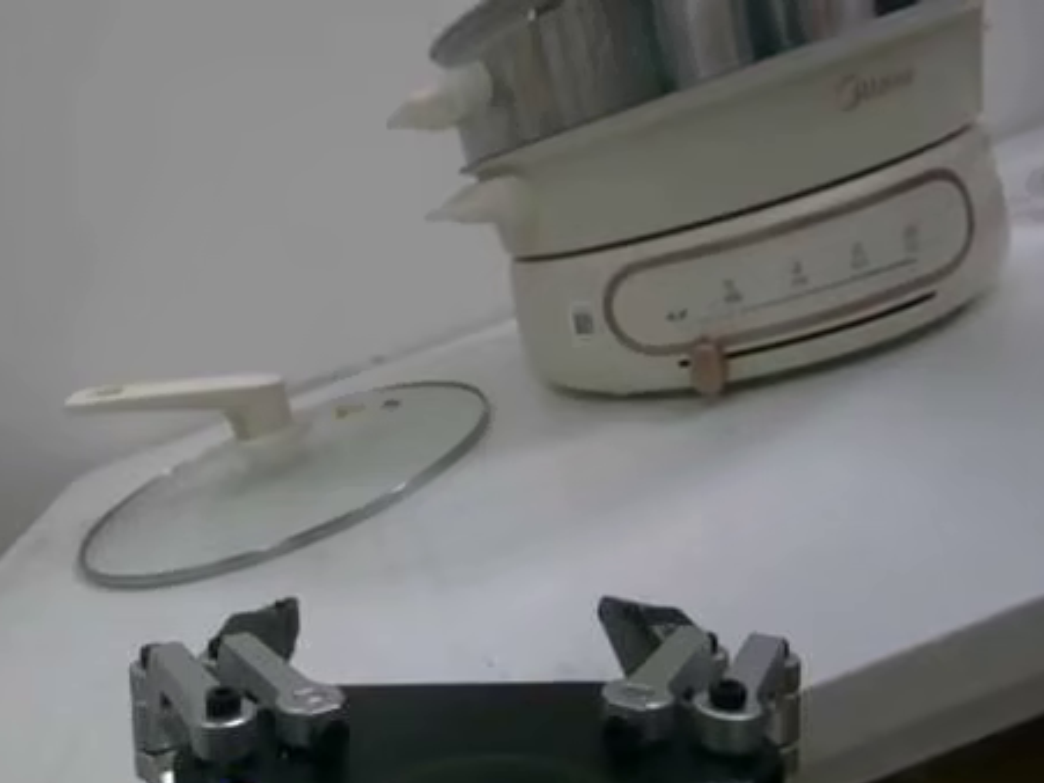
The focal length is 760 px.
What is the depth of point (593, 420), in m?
0.421
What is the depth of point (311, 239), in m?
0.731
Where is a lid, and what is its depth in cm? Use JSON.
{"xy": [262, 496], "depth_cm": 47.1}
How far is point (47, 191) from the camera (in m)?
0.681
